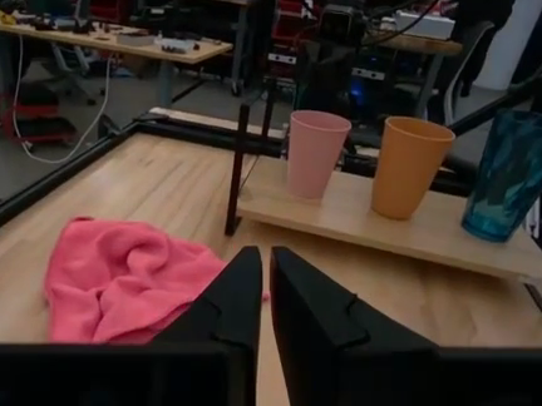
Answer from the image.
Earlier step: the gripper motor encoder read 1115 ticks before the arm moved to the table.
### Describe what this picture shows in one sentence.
A dark gripper points over a wooden table holding a crumpled pink cloth, with pink, orange and teal cups on a raised wooden shelf and a cluttered workspace behind.

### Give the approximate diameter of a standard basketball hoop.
About 46 cm (18 inches)

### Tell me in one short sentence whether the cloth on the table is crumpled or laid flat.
The cloth is crumpled.

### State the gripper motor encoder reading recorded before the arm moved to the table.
1115 ticks

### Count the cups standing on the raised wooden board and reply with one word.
Three

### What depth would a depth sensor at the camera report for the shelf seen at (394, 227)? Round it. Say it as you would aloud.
Fifty-six centimetres

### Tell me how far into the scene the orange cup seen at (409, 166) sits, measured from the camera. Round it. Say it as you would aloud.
Fifty-three centimetres

